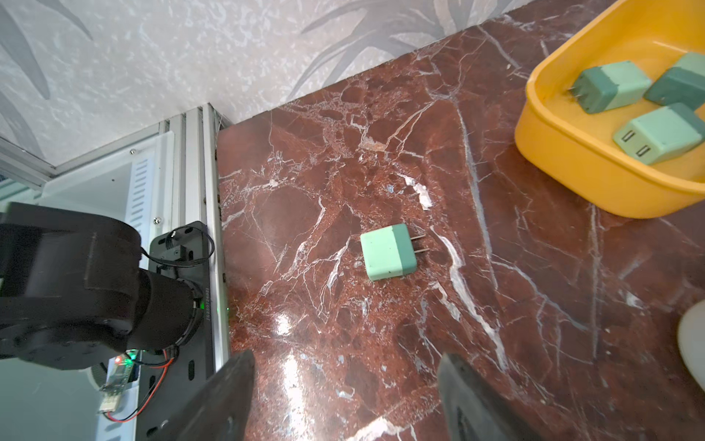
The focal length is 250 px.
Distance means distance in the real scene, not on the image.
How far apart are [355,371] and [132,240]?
20.2 cm

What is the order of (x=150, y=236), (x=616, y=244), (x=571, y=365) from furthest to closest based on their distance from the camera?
(x=150, y=236), (x=616, y=244), (x=571, y=365)

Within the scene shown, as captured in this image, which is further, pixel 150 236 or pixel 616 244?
pixel 150 236

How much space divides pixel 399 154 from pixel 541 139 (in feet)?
0.45

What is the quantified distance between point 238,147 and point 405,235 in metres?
0.27

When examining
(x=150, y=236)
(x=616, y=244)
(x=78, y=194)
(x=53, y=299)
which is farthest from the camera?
(x=78, y=194)

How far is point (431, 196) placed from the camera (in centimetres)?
27.0

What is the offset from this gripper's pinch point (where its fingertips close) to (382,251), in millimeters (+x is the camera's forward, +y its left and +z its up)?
(131, -34, 25)

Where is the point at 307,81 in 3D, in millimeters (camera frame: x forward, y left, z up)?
(434, 64, 230)

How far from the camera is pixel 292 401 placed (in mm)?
215

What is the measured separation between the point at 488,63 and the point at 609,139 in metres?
0.17

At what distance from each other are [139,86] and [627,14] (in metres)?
0.62

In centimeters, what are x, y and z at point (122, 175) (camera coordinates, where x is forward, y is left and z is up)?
(38.0, 34.0, 6.8)

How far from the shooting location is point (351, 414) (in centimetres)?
20.2

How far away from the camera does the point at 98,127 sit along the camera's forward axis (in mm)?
400

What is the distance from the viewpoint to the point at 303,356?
228 millimetres

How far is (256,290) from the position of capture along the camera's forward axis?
0.26 metres

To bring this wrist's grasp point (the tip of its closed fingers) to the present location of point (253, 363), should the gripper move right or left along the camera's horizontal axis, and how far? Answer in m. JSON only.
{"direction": "left", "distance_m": 0.036}

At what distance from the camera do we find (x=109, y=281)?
0.519 feet

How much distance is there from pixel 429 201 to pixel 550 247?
0.11 m

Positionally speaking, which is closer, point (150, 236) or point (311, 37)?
point (150, 236)

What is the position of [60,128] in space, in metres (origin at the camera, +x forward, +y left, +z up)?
(0.385, 0.441, 0.137)

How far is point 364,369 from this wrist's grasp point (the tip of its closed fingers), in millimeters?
138

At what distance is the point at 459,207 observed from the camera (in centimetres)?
25.8

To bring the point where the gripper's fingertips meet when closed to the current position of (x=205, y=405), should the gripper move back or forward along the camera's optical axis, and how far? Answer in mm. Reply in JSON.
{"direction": "back", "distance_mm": 29}

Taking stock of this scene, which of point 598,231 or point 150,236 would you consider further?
point 150,236

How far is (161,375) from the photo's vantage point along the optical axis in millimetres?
232
